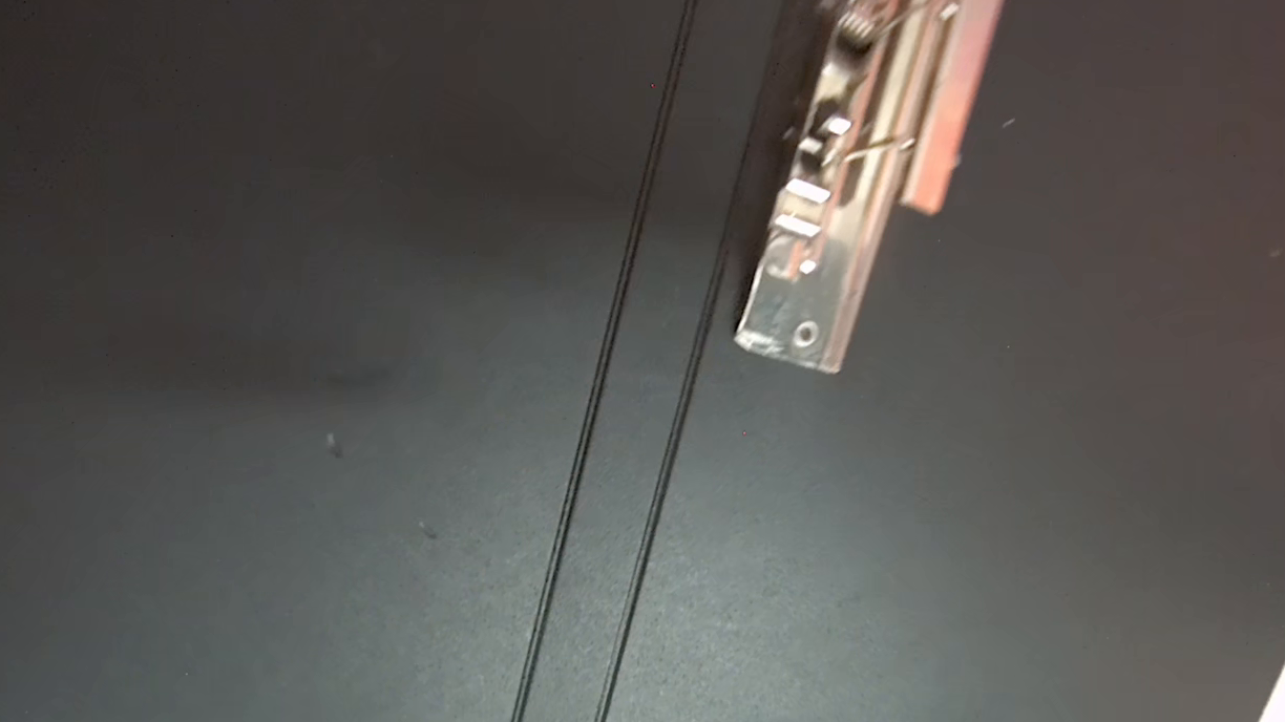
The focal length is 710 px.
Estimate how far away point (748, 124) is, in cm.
15.2
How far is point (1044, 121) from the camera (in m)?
0.170
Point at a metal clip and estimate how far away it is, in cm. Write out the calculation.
Position in the image: (912, 11)
Opposite edges: (823, 52), (973, 96)
Size in the image = sqrt((973 - 823)^2 + (96 - 52)^2) = 156 px
Physical size: about 3.5 cm
Depth = focal length * physical size / size in the image = 710 * 3.5 / 156 = 15.9 cm
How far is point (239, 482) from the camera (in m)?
0.142
